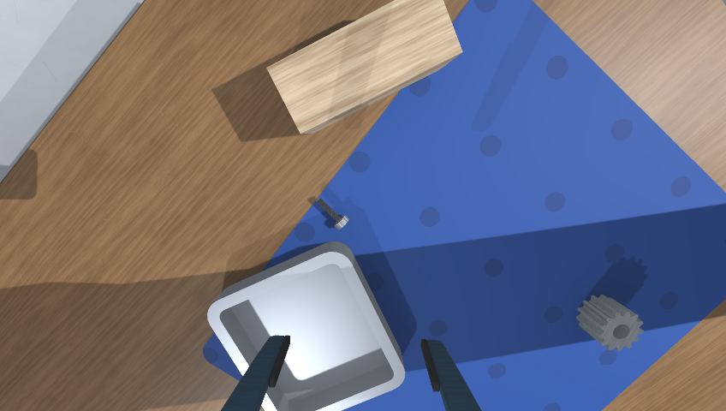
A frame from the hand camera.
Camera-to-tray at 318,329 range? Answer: 222 millimeters
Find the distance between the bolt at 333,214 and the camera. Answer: 200 millimeters
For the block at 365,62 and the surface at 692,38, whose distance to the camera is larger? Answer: the surface at 692,38
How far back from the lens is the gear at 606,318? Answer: 204 millimeters
